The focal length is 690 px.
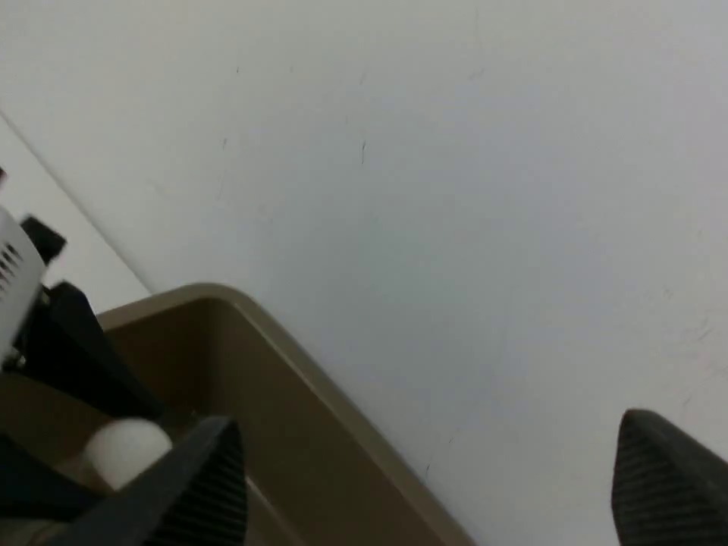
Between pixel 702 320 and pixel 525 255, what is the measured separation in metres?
0.088

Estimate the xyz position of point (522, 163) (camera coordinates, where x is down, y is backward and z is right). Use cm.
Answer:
(-5.3, -33.0, 7.7)

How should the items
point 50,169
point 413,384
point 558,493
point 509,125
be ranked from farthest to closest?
1. point 50,169
2. point 413,384
3. point 558,493
4. point 509,125

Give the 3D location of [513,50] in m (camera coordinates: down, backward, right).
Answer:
(-0.102, -0.315, 0.068)

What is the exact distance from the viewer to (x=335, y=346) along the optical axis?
461 millimetres

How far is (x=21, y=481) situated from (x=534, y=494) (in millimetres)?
261

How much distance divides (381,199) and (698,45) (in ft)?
0.605

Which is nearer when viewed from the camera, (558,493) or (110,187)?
(558,493)

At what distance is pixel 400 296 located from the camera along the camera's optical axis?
0.410 metres

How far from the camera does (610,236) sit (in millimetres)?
311

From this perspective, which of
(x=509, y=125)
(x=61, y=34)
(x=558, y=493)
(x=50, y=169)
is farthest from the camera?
(x=50, y=169)

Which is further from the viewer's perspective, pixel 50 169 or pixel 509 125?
pixel 50 169

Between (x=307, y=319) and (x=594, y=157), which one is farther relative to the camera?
(x=307, y=319)

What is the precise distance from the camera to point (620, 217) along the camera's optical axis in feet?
1.003

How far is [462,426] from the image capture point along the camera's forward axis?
40.8 centimetres

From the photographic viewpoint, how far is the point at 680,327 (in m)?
0.303

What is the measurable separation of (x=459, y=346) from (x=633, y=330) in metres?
0.104

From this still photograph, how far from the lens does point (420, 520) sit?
40.4 centimetres

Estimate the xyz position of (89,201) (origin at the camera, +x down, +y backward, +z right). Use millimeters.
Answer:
(-62, -616, -237)

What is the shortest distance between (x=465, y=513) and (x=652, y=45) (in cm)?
29.2

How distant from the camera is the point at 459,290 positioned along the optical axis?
1.242 feet

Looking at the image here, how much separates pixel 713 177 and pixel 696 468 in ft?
0.717

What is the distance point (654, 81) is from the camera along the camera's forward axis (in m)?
0.278
